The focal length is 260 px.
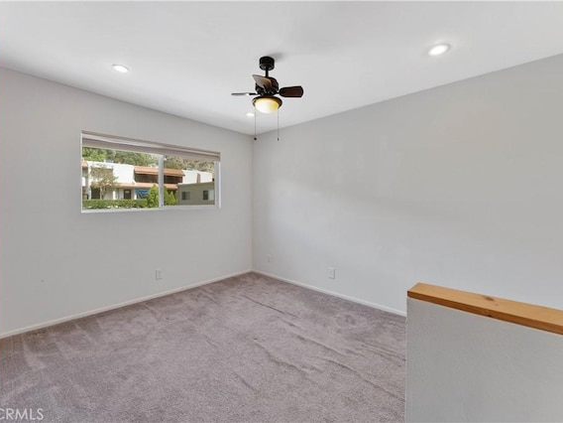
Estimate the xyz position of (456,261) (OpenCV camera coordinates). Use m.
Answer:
(1.74, 0.50, 2.64)

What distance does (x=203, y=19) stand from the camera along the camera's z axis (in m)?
1.69

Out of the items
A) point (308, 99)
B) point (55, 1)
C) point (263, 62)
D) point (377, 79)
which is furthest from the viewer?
point (308, 99)

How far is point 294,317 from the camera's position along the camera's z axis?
2.94 meters

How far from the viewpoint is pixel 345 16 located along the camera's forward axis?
168 centimetres

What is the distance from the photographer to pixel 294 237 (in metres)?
4.09

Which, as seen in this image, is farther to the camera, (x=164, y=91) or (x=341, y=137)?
(x=341, y=137)

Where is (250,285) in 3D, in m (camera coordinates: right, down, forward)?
(-0.48, 1.12, 3.97)

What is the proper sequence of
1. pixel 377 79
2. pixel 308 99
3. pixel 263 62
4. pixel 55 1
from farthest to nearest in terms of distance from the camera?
pixel 308 99 → pixel 377 79 → pixel 263 62 → pixel 55 1

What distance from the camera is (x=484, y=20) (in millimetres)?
1709

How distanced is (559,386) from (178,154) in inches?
154

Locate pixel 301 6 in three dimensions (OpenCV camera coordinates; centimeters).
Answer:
(12, -124, 159)

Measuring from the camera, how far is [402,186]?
297 cm

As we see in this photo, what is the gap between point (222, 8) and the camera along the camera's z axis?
1595 mm

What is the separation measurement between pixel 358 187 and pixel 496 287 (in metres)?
1.68

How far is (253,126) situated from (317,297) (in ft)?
8.84

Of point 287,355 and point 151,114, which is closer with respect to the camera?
point 287,355

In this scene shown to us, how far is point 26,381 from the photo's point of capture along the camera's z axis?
71.9 inches

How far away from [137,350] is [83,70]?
8.30 ft

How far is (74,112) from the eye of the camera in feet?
8.95

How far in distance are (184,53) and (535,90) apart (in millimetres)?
2880

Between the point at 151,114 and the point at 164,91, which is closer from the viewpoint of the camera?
the point at 164,91

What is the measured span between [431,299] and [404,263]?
2321 mm
